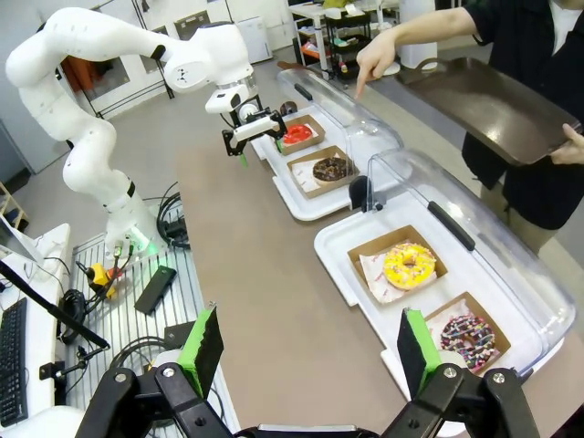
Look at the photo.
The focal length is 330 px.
how much farther is the spot at (133,155) compared to the spot at (436,142) -> 0.786 m
how far is it the spot at (436,142) to the spot at (160,15) -> 3.593 m
The spot at (308,364) or the spot at (172,288), farther from camera? -> the spot at (172,288)
